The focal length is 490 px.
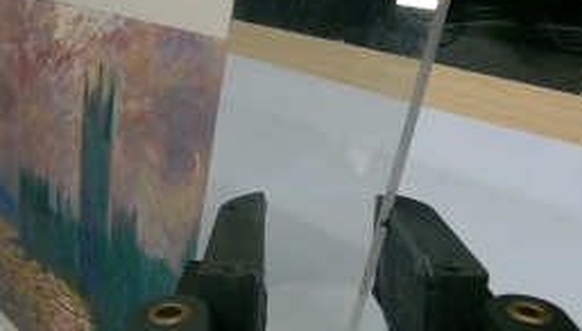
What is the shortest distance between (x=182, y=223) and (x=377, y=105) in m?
0.062

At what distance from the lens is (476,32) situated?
1.844 metres

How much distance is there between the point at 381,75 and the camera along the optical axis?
0.081 m

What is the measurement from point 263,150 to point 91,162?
8.6 centimetres

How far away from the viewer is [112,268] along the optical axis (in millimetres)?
157

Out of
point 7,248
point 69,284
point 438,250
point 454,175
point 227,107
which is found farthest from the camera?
point 454,175

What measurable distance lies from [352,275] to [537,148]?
0.337 metres

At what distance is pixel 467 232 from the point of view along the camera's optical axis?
1.068 feet

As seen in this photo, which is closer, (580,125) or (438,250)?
(438,250)

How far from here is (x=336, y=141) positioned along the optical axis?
0.086 m

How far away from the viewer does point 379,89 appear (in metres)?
0.081

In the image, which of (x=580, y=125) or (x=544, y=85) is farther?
(x=544, y=85)

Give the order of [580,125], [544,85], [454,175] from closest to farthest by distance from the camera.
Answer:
[454,175]
[580,125]
[544,85]

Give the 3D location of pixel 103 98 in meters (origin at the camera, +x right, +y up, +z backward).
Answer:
(-0.056, 0.020, -0.146)

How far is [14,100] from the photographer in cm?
18.5

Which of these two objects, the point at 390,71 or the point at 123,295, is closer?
the point at 390,71

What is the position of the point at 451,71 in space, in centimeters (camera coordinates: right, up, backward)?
(16.4, 9.5, -51.4)

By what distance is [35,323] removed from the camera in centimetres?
19.8

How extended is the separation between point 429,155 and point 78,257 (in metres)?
0.289

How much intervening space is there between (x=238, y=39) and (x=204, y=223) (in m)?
0.042

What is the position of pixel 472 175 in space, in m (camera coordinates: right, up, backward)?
(0.133, -0.008, -0.364)

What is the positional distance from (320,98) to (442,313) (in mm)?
41

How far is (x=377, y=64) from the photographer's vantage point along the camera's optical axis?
0.081 metres
